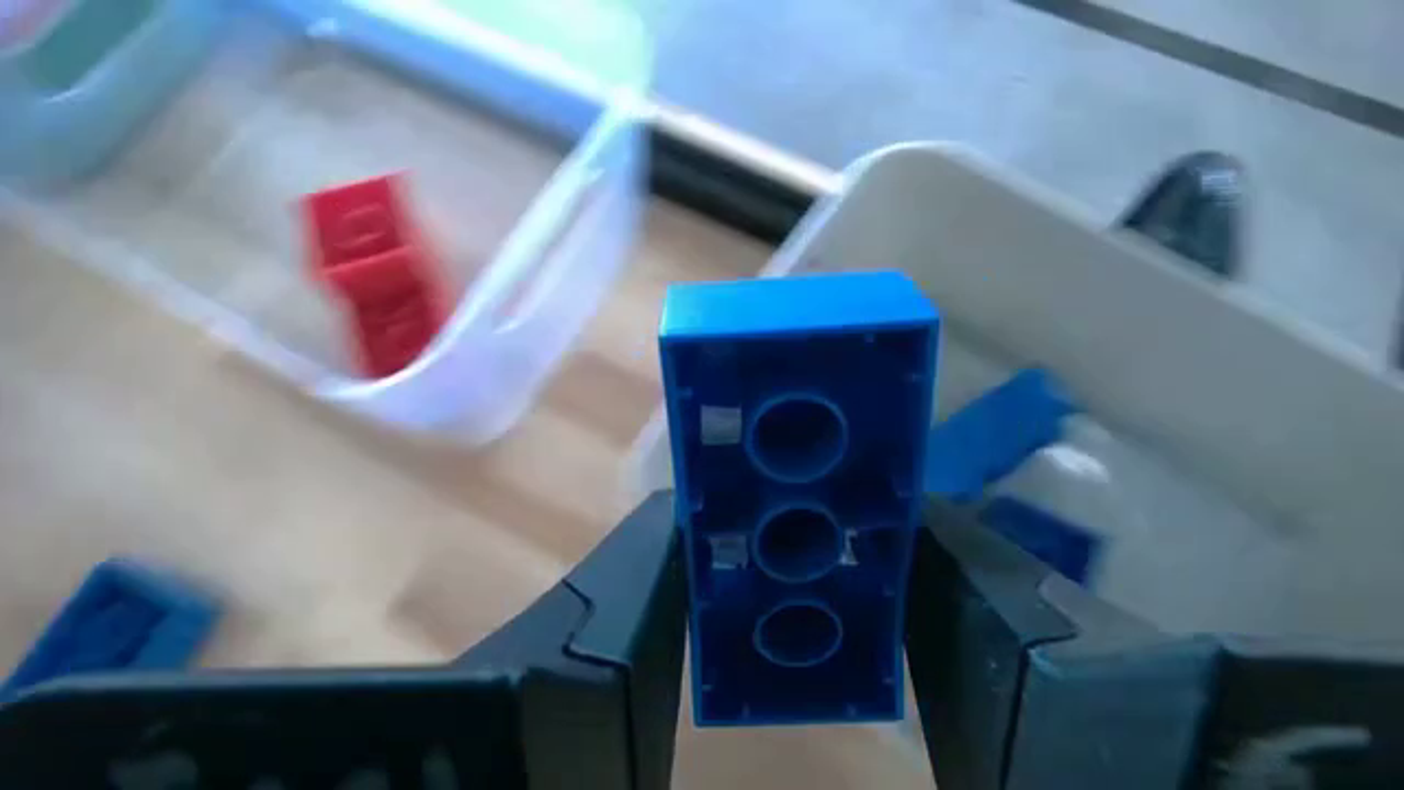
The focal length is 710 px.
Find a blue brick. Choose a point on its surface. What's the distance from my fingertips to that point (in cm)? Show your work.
Where the fingertips would meet: at (786, 519), depth ≈ 10.9 cm
Blue brick: at (801, 475), depth ≈ 7.8 cm
Forward = object depth − fingertip depth = 7.8 − 10.9 = -3.1 cm
Right of the fingertips ≈ -0.1 cm
Down from the fingertips ≈ -1.0 cm
Total distance = √(forward² + right² + down²) = √((-3.1)² + (-0.1)² + (-1.0)²) = 3.3 cm
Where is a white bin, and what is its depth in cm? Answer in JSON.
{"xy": [1139, 308], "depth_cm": 19.9}
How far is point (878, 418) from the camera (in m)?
0.079
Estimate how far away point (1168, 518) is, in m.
0.239
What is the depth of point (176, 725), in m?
0.036
